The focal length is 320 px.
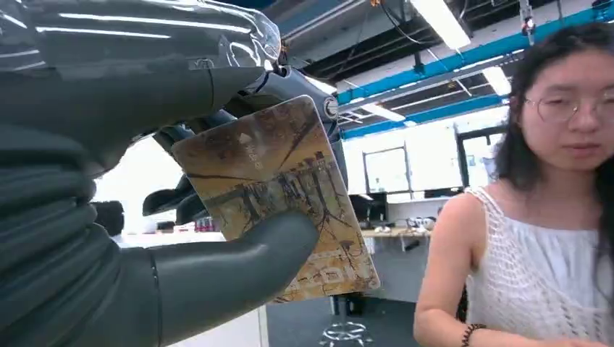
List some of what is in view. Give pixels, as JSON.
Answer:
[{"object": "seated person", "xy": [557, 216]}]

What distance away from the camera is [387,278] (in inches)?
106.03

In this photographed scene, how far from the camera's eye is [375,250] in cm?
273.4
